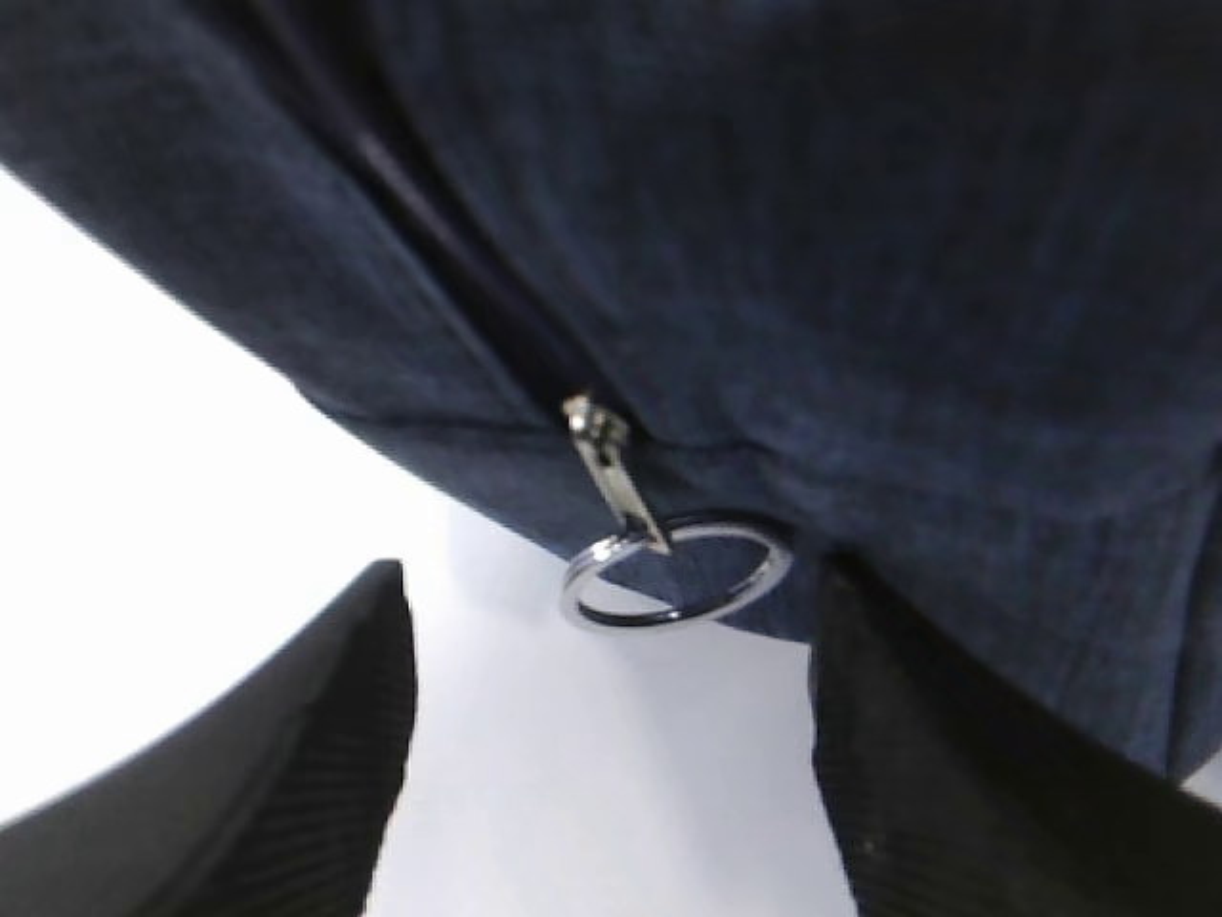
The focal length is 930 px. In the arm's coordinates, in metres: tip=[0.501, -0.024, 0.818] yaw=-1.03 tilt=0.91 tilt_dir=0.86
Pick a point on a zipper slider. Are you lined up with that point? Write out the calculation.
Zipper slider: at (600, 430)
Where the gripper would land if it went straight down: (737, 692)
Gap right in the picture ≈ 0.011 m, after correcting for the viewing angle (in raw pixels, the point is left of the landing spot)
Gap up in the picture ≈ 0.012 m
Picture right, in the arm's axes = (cos(yaw), sin(yaw)) = (cos(-1.03), sin(-1.03)) = (0.515, -0.857)
Picture up, in the arm's axes = (-sin(yaw), cos(yaw)) = (0.857, 0.515)
Move = gap right * picture right + gap up * picture up = 0.011 * (0.515, -0.857) + 0.012 * (0.857, 0.515) = (0.016, -0.003) m
Target = tip + move = (0.501, -0.024) + (0.016, -0.003) = (0.517, -0.027) m
Distance to move = sqrt(0.016^2 + (-0.003)^2) = 0.016 m
Lined up (within 0.02 m)? 0.016 < 0.02, so yes
